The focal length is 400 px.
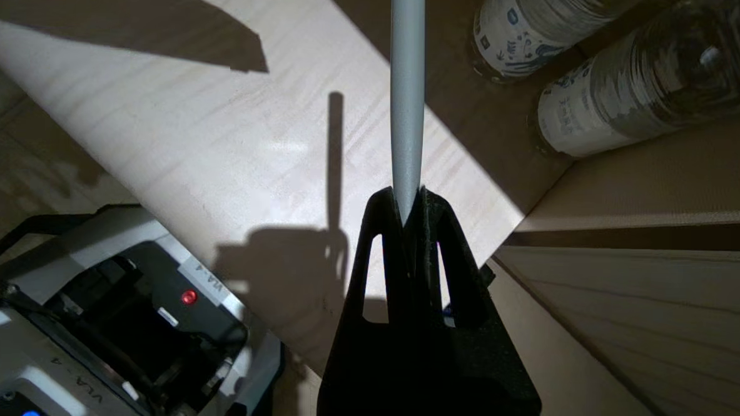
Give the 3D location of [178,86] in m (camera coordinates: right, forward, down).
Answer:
(-0.134, 0.287, -0.085)

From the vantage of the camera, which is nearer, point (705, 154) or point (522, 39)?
point (705, 154)

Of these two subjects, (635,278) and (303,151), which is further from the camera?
(635,278)

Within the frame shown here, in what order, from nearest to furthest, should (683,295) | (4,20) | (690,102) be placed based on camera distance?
(690,102) → (4,20) → (683,295)

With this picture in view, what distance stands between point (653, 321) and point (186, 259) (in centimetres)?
91.0

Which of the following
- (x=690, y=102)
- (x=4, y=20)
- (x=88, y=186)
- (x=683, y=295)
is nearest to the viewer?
(x=690, y=102)

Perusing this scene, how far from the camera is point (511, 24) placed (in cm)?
27.2

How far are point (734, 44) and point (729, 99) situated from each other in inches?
1.08

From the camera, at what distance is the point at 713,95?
20.4cm

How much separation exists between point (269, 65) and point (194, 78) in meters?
0.054

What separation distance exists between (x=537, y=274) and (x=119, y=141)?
38.93 inches

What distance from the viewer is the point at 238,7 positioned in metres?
0.301

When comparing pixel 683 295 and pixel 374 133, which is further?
pixel 683 295

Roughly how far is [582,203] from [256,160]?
0.234 meters

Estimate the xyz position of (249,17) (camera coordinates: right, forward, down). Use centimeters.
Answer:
(-8.9, 30.2, -14.1)

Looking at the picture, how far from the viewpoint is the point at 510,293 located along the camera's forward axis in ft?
3.757

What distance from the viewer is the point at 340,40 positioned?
316mm

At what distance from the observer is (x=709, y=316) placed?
647 mm

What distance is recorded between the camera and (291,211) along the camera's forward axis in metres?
0.295

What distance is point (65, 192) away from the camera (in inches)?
37.89

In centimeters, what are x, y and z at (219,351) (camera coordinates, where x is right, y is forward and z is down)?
(-28.9, 77.5, 27.6)

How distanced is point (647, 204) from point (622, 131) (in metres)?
0.060

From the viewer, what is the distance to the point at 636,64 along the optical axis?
0.235 meters
